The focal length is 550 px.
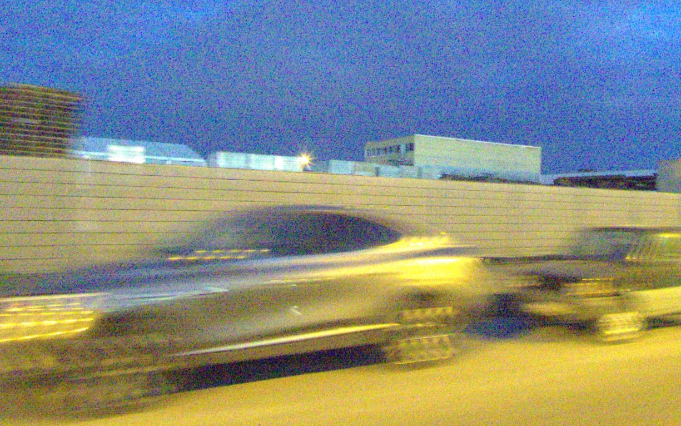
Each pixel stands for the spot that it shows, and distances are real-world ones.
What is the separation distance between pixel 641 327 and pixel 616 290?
80cm

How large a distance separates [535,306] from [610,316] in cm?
93

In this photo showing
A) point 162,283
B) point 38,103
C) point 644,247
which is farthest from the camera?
point 38,103

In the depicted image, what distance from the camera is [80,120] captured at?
16.7 metres

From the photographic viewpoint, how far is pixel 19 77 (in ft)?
52.5

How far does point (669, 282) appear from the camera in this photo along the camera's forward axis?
6.75m

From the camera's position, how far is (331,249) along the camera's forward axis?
5012 millimetres

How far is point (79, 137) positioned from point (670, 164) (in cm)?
4371

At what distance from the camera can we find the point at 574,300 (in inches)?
249

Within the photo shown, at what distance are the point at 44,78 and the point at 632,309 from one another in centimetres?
1603

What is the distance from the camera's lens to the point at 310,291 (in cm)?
488

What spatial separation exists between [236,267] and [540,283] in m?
4.07

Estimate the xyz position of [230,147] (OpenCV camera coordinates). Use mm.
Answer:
(-10373, -5996, 54312)

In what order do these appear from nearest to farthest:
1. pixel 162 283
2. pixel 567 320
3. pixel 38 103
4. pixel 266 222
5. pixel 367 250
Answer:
pixel 162 283
pixel 367 250
pixel 266 222
pixel 567 320
pixel 38 103

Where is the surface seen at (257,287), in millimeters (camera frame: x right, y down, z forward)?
(-672, 590, 4606)

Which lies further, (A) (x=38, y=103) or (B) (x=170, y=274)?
(A) (x=38, y=103)

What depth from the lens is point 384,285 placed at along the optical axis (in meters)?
5.17

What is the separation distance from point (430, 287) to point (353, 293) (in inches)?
33.9

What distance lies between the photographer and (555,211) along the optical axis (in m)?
14.8

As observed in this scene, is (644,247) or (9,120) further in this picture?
(9,120)

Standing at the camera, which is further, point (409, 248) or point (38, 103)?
point (38, 103)

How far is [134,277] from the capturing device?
4.24m

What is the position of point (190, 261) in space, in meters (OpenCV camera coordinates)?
(-1.15, 0.37, 4.45)
